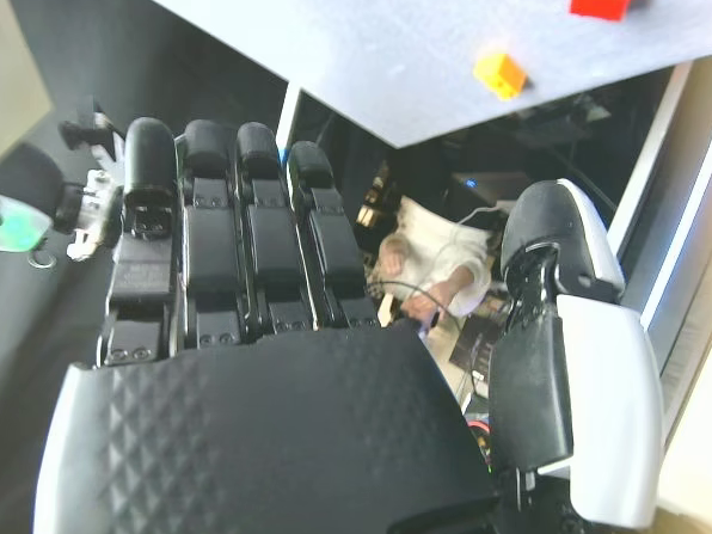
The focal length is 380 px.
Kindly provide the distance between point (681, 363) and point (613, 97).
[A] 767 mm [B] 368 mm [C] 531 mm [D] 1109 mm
C

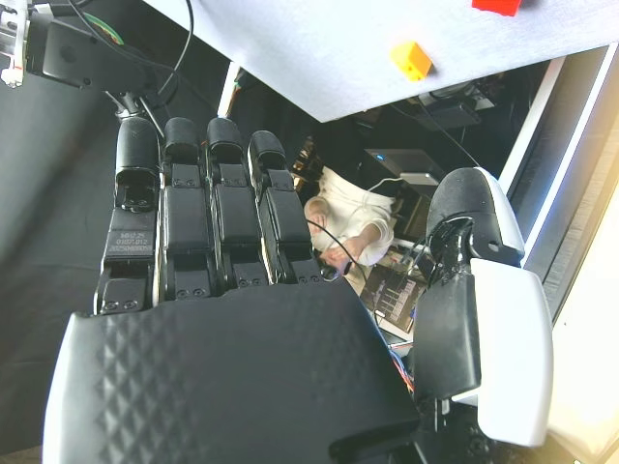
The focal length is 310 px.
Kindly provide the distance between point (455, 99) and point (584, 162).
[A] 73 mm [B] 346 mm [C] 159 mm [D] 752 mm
B

